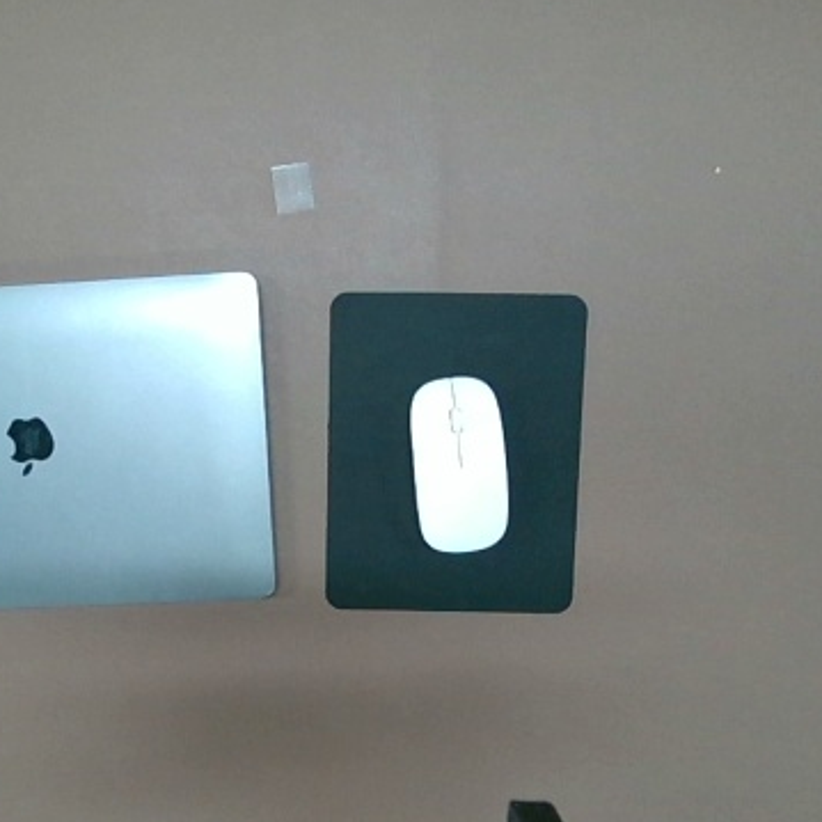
the white mouse at x=461, y=465 broader than 0.031 m
Answer yes or no. yes
Work out how far the white mouse at x=461, y=465 is from the camera's viewpoint. Report lengths in metres. Roughly is fine. Leave out the unit. 0.57
What is the maximum extent of the white mouse at x=461, y=465? Report lengths in metres. Roughly is fine. Leave out the unit. 0.11
